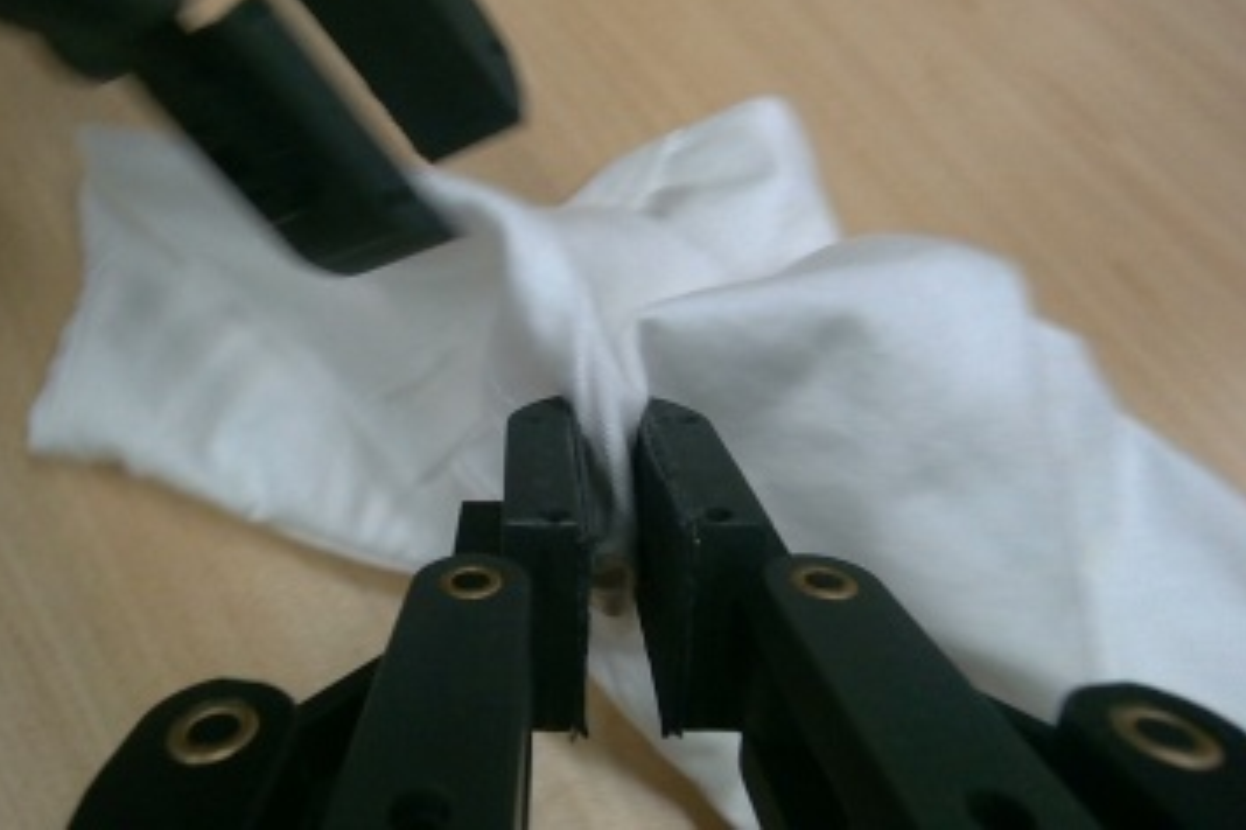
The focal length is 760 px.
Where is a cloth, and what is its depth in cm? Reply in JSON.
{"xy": [845, 393], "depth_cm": 10.0}
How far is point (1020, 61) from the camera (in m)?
0.282
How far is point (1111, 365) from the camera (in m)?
0.221
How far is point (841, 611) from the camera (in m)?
0.063
